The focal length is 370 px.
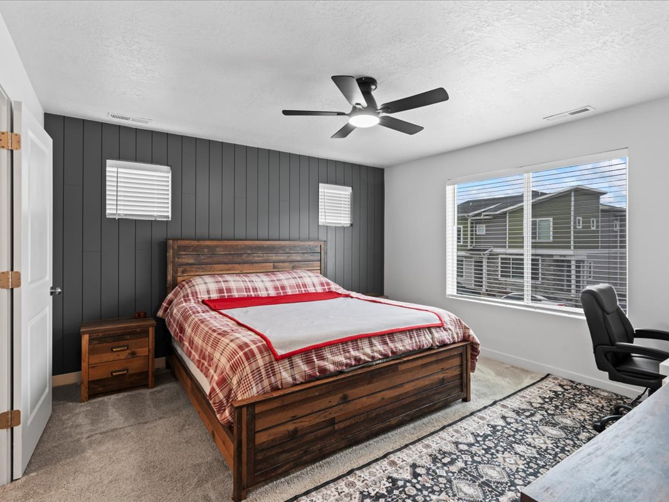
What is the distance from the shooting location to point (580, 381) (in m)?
3.46

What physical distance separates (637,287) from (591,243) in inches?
20.4

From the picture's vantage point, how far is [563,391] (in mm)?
3267

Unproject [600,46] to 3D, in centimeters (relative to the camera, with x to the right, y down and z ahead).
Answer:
(158, -121, 220)

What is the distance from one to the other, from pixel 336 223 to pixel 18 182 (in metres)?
3.65

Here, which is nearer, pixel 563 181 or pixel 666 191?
pixel 666 191

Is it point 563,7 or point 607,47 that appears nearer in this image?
point 563,7

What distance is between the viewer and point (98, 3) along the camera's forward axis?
5.93 ft

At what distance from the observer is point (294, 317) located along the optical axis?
2862 mm

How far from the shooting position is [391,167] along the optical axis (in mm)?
5552

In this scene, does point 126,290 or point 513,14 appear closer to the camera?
point 513,14

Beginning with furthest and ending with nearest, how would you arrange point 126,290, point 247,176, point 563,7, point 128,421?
point 247,176
point 126,290
point 128,421
point 563,7

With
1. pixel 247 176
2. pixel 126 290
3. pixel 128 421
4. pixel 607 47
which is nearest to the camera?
pixel 607 47

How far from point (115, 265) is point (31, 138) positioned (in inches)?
65.0

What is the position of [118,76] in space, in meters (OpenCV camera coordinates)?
(-1.53, -1.24, 2.56)

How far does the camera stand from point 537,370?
3.79m

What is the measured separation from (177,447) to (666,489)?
8.02 ft

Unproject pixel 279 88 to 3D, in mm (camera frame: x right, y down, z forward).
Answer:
(-421, -1235, 2766)

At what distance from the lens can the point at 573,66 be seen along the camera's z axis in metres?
2.43

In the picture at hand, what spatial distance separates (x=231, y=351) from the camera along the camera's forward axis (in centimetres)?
211

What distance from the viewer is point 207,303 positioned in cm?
338

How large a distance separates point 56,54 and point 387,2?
207 centimetres

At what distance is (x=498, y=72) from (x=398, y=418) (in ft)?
8.17
